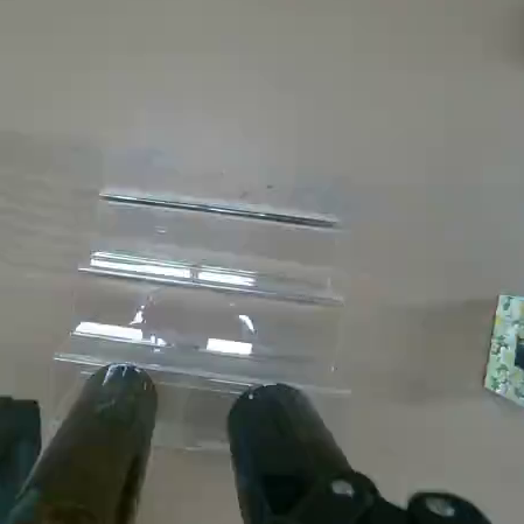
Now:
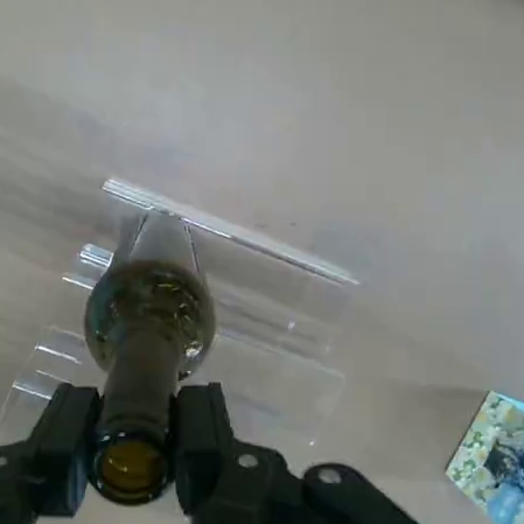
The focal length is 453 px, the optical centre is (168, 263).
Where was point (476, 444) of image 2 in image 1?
[502, 347]
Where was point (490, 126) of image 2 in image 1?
[413, 61]
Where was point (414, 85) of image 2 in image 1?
[336, 46]
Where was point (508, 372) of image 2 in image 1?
[511, 273]
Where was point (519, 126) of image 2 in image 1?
[439, 54]
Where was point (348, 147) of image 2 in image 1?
[295, 111]
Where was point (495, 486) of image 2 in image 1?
out of view
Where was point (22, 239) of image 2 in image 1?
[45, 257]
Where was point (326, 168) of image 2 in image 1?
[282, 133]
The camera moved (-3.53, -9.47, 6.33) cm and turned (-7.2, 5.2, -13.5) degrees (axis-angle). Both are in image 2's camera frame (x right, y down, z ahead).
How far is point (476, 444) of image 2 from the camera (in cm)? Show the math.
In image 1: (502, 347)
Lens distortion: small
Corrected for the turn = (502, 347) rotated by (7.2, -5.2, 13.5) degrees = (416, 351)
Parallax in y = 351 - 444 = -93 px
Pixels from centre = 351 - 263 = 88 px
Depth = (focal length × move down - pixels from centre × move ahead) / parallax = (453 × (-9.47) - 88 × 6.33) / (-93) = (-4289.91 - 557.04) / (-93) = -4846.95 / (-93) = 52.1 cm
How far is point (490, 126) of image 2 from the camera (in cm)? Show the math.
In image 1: (413, 61)
Lens distortion: small
Corrected for the turn = (413, 61) rotated by (7.2, -5.2, 13.5) degrees = (421, 62)
Parallax in x = 421 - 490 = -69 px
Pixels from centre = 421 - 168 = 253 px
Depth = (focal length × move right - pixels from centre × move ahead) / parallax = (453 × (-3.53) - 253 × 6.33) / (-69) = (-1599.09 - 1601.49) / (-69) = -3200.58 / (-69) = 46.4 cm
